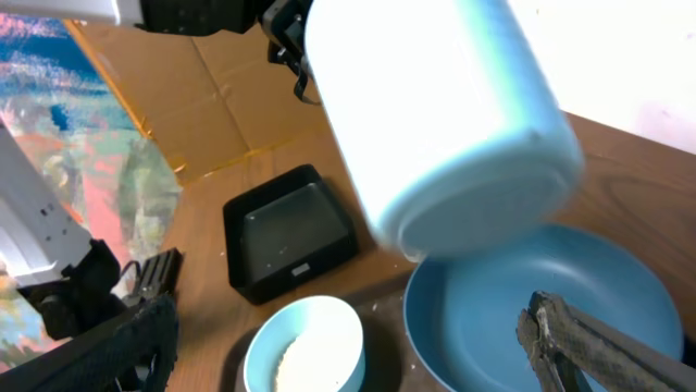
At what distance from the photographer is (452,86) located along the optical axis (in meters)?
0.089

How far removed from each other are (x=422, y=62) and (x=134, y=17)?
0.745ft

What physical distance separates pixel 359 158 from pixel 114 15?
0.228 m

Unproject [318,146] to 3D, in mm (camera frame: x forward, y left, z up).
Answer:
(868, 65, 117)

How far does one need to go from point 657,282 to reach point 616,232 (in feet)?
0.421

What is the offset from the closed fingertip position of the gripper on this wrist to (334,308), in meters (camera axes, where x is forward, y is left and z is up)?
(0.281, 0.011, -0.087)

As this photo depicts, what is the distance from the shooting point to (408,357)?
343mm

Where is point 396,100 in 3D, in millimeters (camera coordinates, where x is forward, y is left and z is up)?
(93, -14, 25)

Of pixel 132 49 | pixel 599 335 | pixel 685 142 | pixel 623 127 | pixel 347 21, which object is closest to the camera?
pixel 599 335

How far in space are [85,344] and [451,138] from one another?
0.305 ft

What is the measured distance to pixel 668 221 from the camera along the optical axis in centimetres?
37.3

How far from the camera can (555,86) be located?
0.627 metres

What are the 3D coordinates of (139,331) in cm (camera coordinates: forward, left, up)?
(8.0, 4.7, -3.1)

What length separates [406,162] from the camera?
9.3 centimetres

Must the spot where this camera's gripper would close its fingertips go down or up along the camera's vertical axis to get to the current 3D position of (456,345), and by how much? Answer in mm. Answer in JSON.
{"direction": "down", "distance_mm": 110}

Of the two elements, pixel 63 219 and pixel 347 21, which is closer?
pixel 347 21

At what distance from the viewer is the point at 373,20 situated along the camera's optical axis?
0.098m

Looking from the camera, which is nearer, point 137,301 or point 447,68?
point 447,68

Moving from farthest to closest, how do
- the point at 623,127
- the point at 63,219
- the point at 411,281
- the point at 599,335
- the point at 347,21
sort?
the point at 623,127, the point at 63,219, the point at 411,281, the point at 347,21, the point at 599,335

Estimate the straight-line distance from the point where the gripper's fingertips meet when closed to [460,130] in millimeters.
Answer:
60

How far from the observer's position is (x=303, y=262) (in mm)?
471

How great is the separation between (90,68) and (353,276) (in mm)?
807

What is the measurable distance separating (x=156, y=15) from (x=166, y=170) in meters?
0.814

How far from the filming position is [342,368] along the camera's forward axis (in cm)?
34.9

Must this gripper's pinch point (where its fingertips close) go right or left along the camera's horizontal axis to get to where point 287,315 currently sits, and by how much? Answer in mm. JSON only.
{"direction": "left", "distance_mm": 63}

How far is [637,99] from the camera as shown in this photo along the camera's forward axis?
0.484m

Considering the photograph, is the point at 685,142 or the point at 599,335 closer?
the point at 599,335
